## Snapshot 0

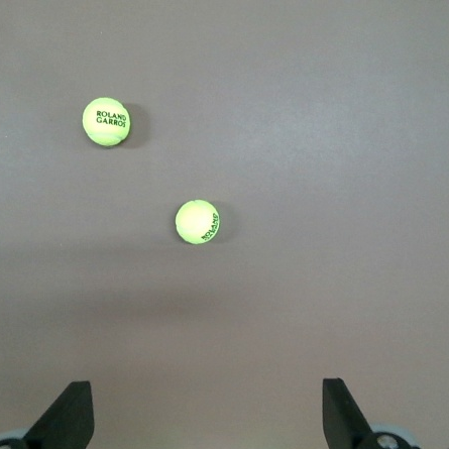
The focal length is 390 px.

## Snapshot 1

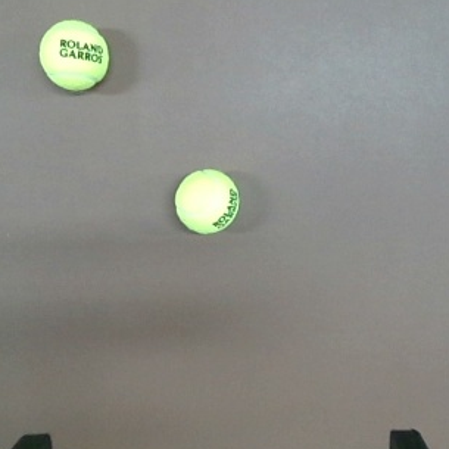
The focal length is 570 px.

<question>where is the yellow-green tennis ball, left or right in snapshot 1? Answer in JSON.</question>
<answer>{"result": "left"}</answer>
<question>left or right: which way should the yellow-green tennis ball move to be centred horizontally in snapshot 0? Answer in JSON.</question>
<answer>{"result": "right"}</answer>
